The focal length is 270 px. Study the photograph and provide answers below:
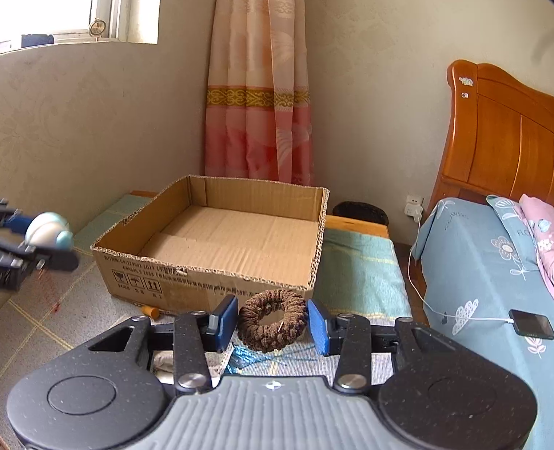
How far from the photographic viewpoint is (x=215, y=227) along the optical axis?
1.396 feet

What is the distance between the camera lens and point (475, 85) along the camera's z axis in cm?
78.7

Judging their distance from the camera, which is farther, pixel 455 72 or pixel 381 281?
pixel 455 72

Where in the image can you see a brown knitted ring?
[271, 325]

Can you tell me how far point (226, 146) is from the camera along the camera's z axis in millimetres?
869

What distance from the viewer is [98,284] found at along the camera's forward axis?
311 mm

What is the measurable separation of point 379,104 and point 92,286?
1191 millimetres

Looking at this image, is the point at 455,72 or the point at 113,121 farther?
the point at 455,72

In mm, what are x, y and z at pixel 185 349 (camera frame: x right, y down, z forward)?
(-27, 36, 69)

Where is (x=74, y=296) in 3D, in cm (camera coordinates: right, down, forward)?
(-27.8, 9.3, 28.6)

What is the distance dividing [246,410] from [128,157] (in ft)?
2.074

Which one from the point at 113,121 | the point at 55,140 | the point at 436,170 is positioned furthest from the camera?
the point at 436,170

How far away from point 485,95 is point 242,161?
1043 millimetres

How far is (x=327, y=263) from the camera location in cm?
37.9

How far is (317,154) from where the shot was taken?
1216 millimetres

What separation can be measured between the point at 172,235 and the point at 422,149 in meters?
1.132

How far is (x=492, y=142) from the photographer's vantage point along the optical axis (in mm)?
816

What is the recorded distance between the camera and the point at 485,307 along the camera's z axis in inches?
19.57
